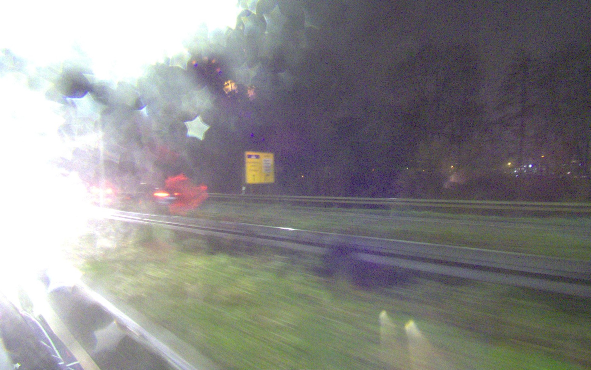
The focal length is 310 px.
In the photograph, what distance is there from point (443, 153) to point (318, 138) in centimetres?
1559

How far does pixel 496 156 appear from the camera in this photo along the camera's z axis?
1565 cm

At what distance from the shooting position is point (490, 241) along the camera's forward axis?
11765 millimetres

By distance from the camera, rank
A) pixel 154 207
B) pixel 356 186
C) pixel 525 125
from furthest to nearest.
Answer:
1. pixel 525 125
2. pixel 356 186
3. pixel 154 207

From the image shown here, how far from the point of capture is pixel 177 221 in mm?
6311

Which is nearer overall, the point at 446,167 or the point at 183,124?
the point at 446,167

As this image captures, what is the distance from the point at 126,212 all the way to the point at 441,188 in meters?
17.9

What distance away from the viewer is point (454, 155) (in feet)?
53.2

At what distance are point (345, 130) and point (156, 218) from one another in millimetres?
27347

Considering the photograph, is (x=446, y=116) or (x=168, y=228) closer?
(x=168, y=228)

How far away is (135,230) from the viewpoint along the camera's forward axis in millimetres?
7540

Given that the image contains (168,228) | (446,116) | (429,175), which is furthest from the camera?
(446,116)

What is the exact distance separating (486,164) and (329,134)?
1564 centimetres

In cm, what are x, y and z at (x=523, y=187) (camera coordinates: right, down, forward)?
(1177, 20, 1553)

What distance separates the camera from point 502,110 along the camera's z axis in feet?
104

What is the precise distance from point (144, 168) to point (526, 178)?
44053 millimetres

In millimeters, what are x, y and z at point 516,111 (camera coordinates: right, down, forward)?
(23406, -7293, 31818)

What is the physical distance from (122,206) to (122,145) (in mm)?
68758

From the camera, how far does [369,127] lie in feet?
165

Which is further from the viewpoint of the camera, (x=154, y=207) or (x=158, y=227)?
(x=154, y=207)

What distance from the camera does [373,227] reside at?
1031 centimetres

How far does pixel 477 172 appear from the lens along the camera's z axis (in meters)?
16.1

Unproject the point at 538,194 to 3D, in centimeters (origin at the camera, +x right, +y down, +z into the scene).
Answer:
(1204, 48, 1495)
